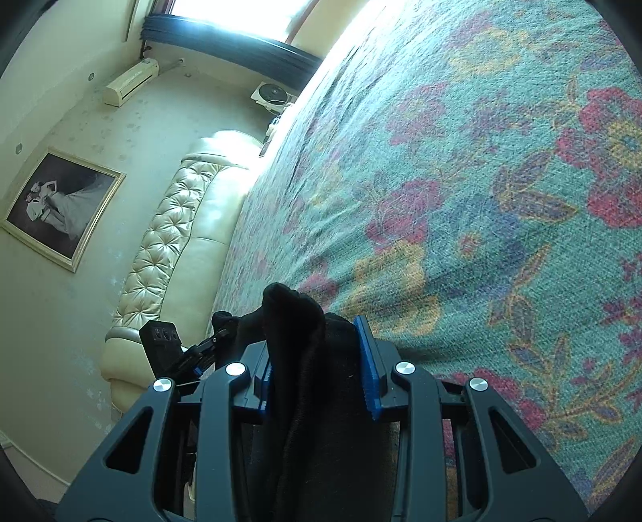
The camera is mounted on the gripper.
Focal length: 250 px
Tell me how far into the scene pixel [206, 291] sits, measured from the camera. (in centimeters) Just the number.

116.5

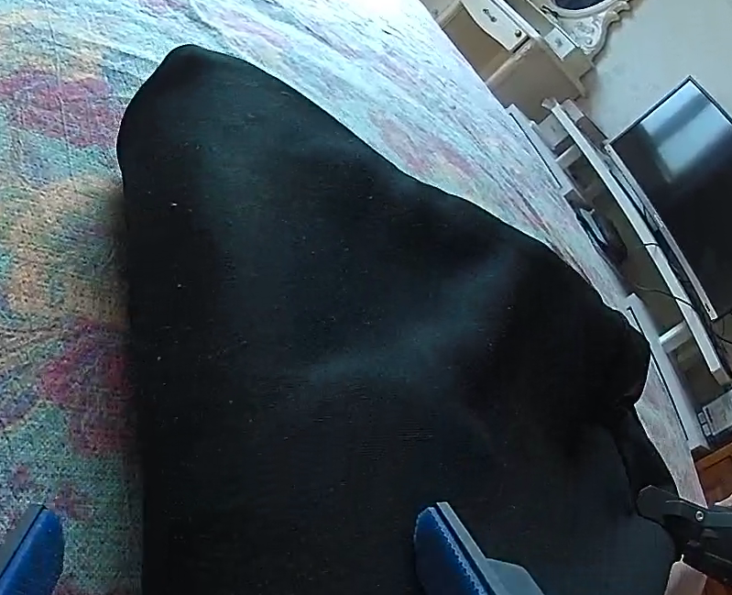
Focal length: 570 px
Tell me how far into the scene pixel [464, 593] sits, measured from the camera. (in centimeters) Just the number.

9.3

